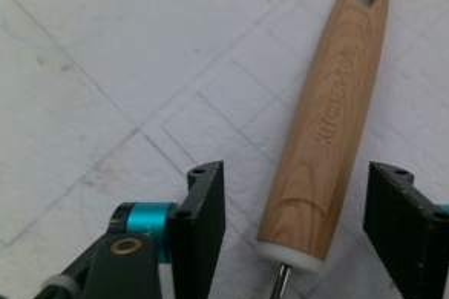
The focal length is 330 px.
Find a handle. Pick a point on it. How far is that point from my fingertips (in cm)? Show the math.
Where the fingertips would meet: pixel (292, 193), depth: about 11.4 cm
Handle: pixel (319, 154), depth: about 10.0 cm
Ahead = object depth - fingertip depth = 10.0 - 11.4 = -1.4 cm
Right of the fingertips: about 0.7 cm
Down from the fingertips: about -1.3 cm
Distance = sqrt(ahead^2 + right^2 + down^2) = sqrt((-1.4)^2 + 0.7^2 + (-1.3)^2) = 2.0 cm
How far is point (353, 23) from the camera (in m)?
0.117
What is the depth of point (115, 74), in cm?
13.8
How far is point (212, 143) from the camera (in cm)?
12.4
